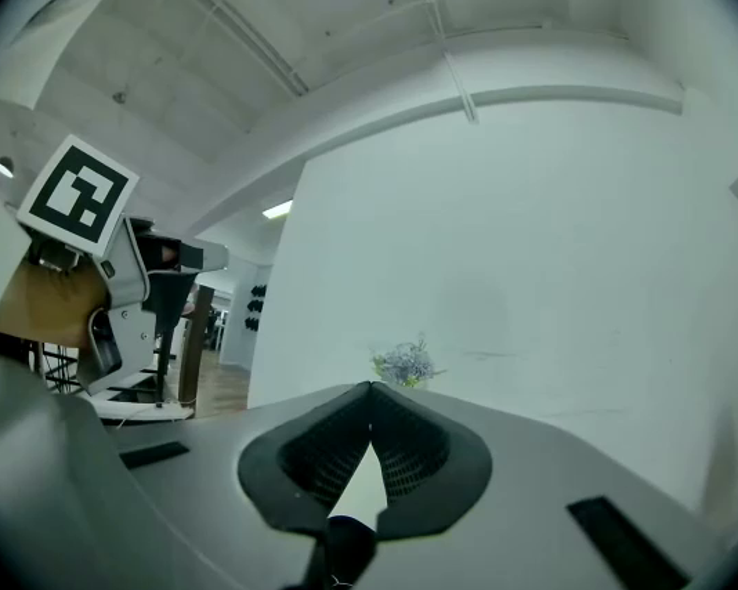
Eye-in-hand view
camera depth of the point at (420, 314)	61 centimeters
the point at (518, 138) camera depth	56 centimeters
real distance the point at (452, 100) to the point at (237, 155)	235 centimeters
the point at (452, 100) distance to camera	68 centimeters
